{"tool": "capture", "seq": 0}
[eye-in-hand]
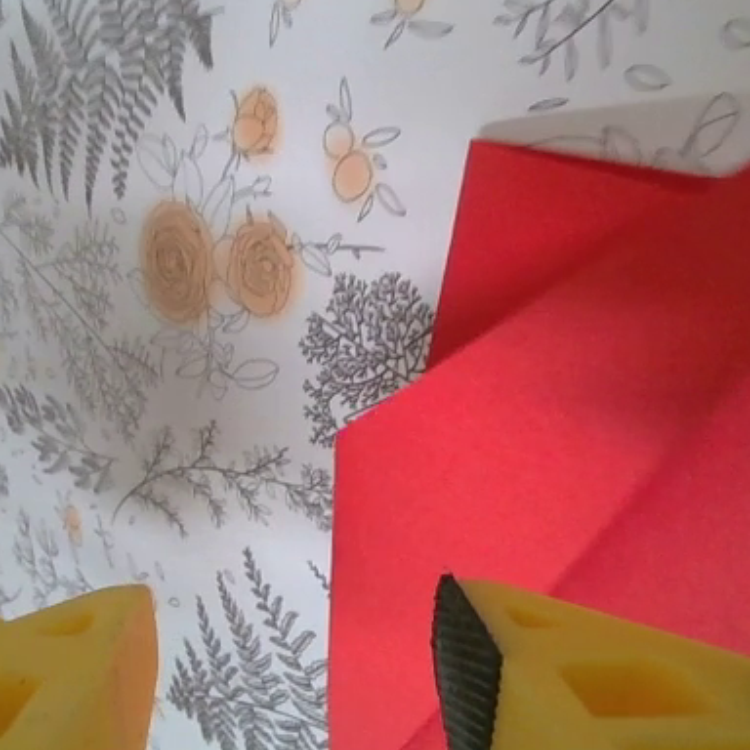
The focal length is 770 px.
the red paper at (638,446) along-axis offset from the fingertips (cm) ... 3.9
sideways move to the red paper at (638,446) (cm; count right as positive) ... +5.8
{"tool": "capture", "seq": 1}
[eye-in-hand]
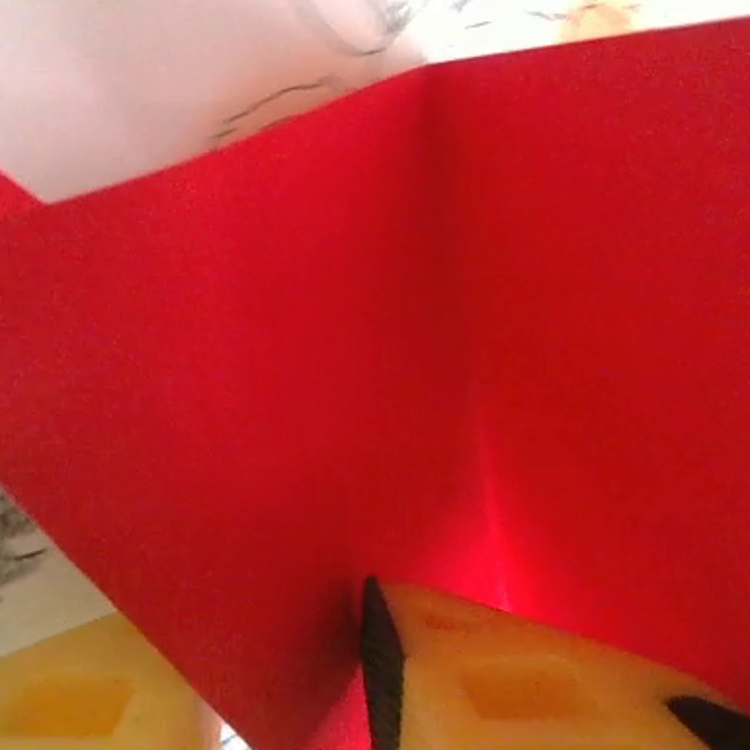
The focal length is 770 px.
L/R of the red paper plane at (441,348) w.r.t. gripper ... right
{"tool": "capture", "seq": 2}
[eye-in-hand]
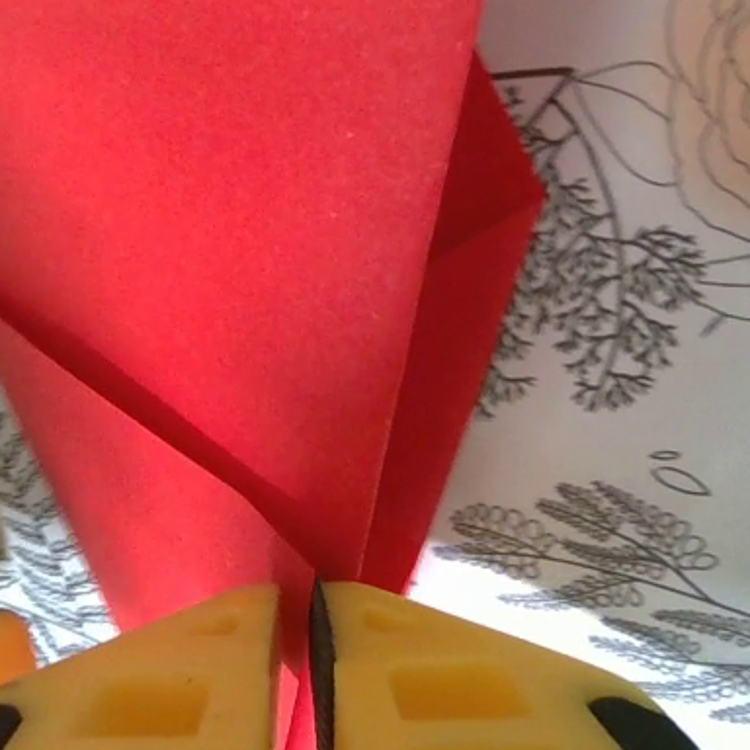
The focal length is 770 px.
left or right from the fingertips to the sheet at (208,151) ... left
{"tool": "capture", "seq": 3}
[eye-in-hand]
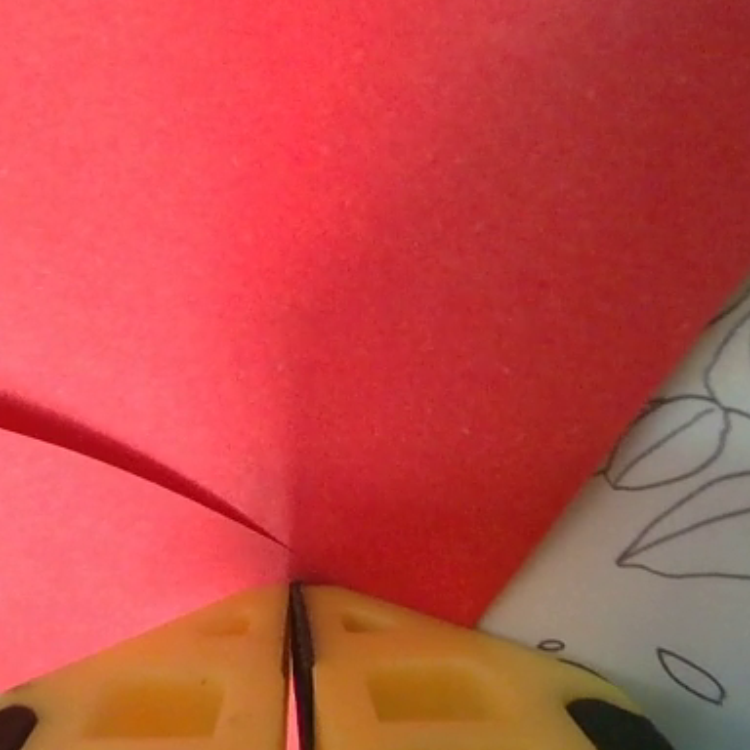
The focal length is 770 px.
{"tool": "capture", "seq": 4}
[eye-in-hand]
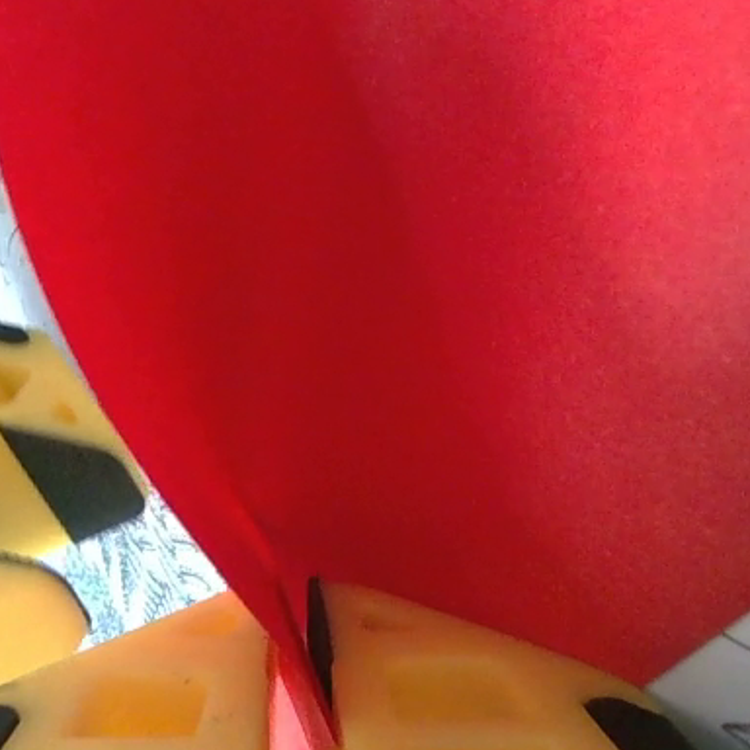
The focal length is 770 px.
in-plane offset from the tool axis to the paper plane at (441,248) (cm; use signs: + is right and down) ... +1.3, -4.8
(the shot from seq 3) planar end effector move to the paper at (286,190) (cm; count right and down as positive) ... -0.2, -5.4
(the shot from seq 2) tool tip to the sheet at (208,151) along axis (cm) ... 2.5
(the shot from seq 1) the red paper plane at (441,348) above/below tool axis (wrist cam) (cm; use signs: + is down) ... -2.6
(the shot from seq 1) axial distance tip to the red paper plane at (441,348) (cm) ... 2.1
